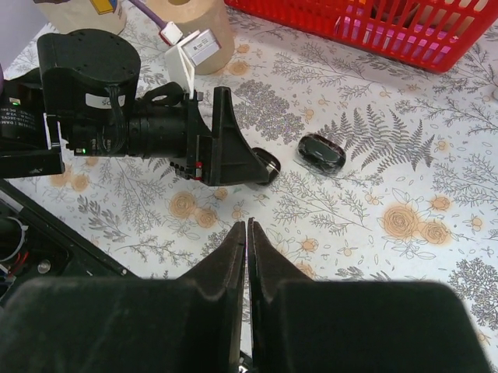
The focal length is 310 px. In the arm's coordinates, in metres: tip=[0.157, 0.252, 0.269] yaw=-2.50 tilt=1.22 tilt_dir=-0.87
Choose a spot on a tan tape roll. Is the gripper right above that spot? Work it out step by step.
Tan tape roll: at (191, 15)
Spot straight below the gripper: (283, 272)
Offset right in the picture ≈ -0.102 m
Offset up in the picture ≈ 0.322 m
Picture right, in the arm's axes = (cos(yaw), sin(yaw)) = (cos(-2.50), sin(-2.50)) = (-0.801, -0.598)
Picture up, in the arm's axes = (-sin(yaw), cos(yaw)) = (0.598, -0.801)
Move = offset right × picture right + offset up × picture up = -0.102 × (-0.801, -0.598) + 0.322 × (0.598, -0.801) = (0.274, -0.197) m
Target = tip + move = (0.157, 0.252) + (0.274, -0.197) = (0.431, 0.055) m
Length of the move = √(0.274² + (-0.197)²) = 0.337 m
Lined up (within 0.02 m)? 0.337 ≥ 0.02, so no
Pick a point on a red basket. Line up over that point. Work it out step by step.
Red basket: at (393, 29)
Spot straight below the gripper: (283, 272)
Offset right in the picture ≈ 0.161 m
Offset up in the picture ≈ 0.303 m
Picture right, in the arm's axes = (cos(yaw), sin(yaw)) = (cos(-2.50), sin(-2.50)) = (-0.801, -0.598)
Picture up, in the arm's axes = (-sin(yaw), cos(yaw)) = (0.598, -0.801)
Move = offset right × picture right + offset up × picture up = 0.161 × (-0.801, -0.598) + 0.303 × (0.598, -0.801) = (0.052, -0.339) m
Target = tip + move = (0.157, 0.252) + (0.052, -0.339) = (0.209, -0.087) m
Length of the move = √(0.052² + (-0.339)²) = 0.343 m
Lined up before moving (within 0.02 m)? 0.343 ≥ 0.02, so no
